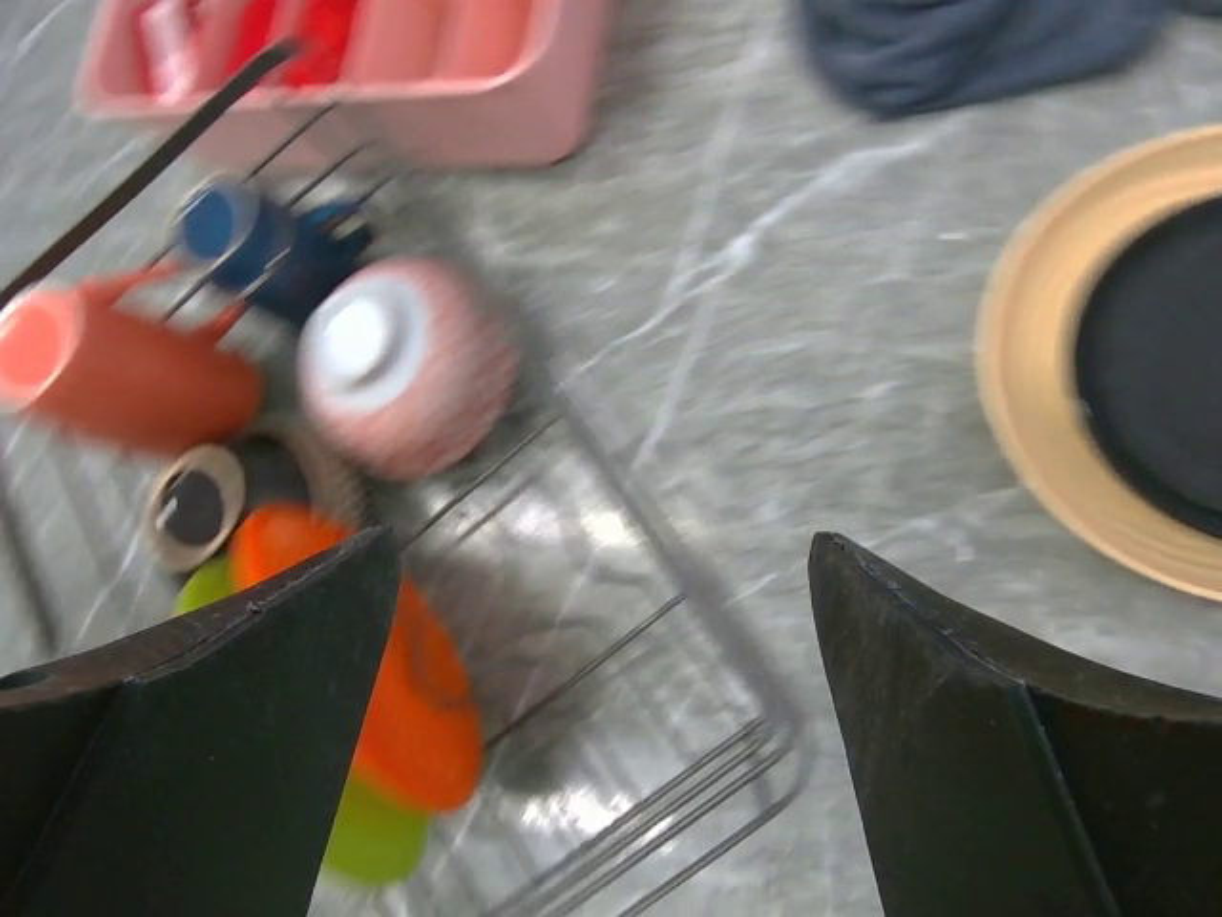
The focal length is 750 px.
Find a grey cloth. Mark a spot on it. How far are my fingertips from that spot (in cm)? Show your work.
Where the fingertips would meet: pixel (598, 548), depth: about 14.9 cm
Grey cloth: pixel (892, 56), depth: about 36.6 cm
Ahead = object depth - fingertip depth = 36.6 - 14.9 = 21.7 cm
Right of the fingertips: about 13.6 cm
Down from the fingertips: about -21.4 cm
Total distance = sqrt(ahead^2 + right^2 + down^2) = sqrt(21.7^2 + 13.6^2 + (-21.4)^2) = 33.4 cm
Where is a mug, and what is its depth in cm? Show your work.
Location: (138, 383)
Edge pixels: (131, 274), (131, 447)
Size in pixels = 447 - 274 = 173 px
Real size: about 8.8 cm
Distance = focal length * real size / size in pixels = 750 * 8.8 / 173 = 38.2 cm
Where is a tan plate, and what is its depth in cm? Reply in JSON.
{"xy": [1045, 276], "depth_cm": 33.1}
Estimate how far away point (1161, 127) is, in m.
0.347
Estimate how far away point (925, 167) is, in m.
0.375
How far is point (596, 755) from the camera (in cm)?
36.0
